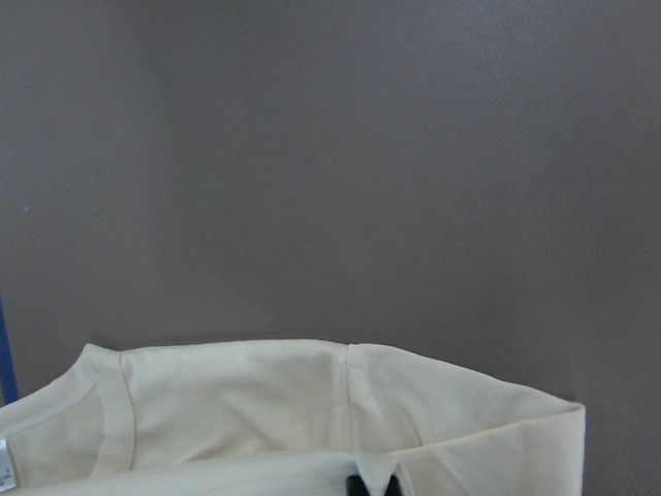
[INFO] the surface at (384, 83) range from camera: 21.7 cm
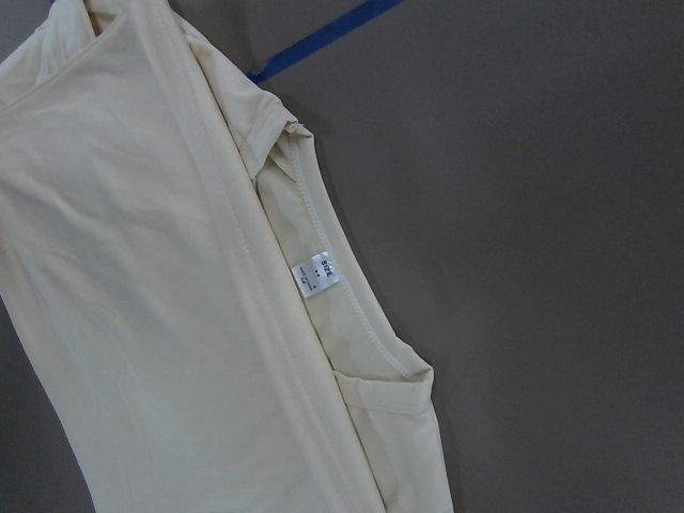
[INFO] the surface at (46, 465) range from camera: 42.1 cm
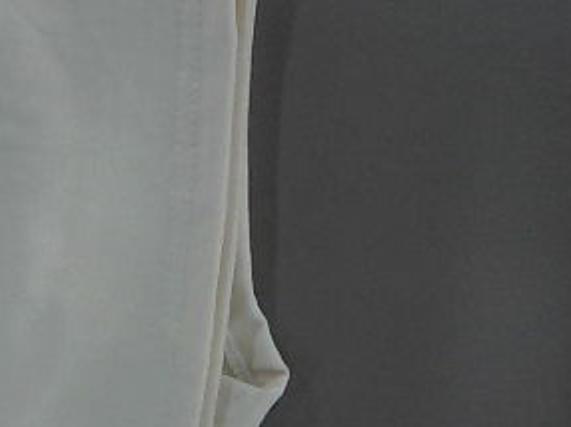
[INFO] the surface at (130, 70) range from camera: 28.3 cm
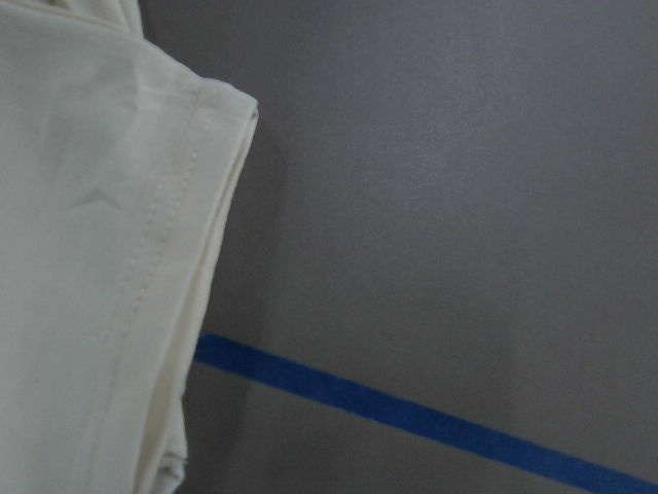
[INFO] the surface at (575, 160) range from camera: 18.6 cm
